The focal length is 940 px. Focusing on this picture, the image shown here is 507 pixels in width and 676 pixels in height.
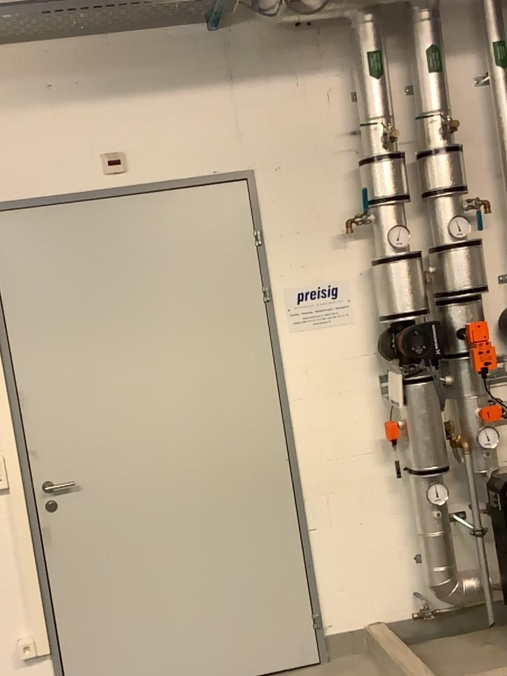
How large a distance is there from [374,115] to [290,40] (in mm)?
498

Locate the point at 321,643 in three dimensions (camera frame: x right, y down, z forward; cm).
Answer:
(31, 140, 423)

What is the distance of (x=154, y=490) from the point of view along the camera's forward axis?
4086 mm

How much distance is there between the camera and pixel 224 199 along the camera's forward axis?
13.6 feet

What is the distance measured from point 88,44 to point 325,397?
1.85 meters

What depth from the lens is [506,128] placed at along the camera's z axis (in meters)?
4.35

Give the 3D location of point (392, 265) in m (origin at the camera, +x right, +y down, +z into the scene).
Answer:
(0.59, -0.31, 4.04)

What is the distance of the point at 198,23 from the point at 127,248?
968 mm

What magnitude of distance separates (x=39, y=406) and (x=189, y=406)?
2.12 ft

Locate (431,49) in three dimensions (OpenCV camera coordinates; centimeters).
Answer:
(80, -130, 429)

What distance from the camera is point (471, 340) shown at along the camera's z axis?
4.05m

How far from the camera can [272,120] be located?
4188mm

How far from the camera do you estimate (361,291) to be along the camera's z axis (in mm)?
4248

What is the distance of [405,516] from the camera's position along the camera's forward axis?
14.1 ft

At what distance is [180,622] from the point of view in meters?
4.10

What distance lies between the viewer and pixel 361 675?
399 centimetres
